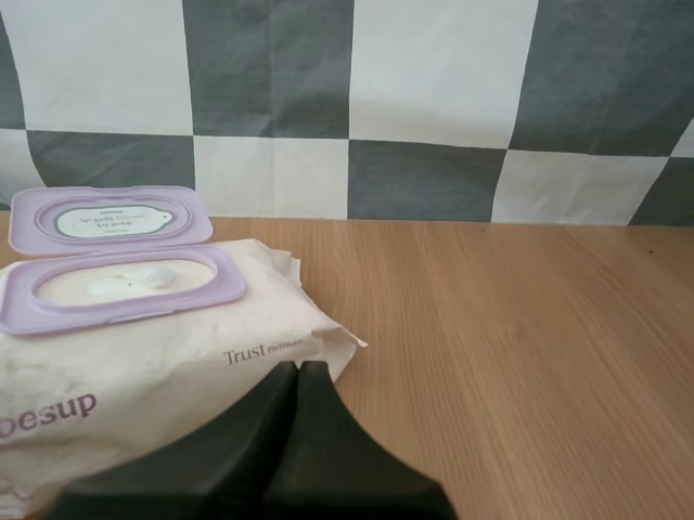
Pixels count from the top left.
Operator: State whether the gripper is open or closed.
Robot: Closed
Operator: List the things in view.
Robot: Pack of wipes, wooden table, checkered cloth, black gripper
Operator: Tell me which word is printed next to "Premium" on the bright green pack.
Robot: The pack is cream-coloured, not bright green, and the word next to "Premium" is "Trust".
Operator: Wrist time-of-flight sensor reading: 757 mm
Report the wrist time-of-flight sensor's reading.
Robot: 757 mm
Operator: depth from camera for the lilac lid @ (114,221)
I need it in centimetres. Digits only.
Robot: 26.6
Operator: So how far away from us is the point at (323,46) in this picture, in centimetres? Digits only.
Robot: 38.2
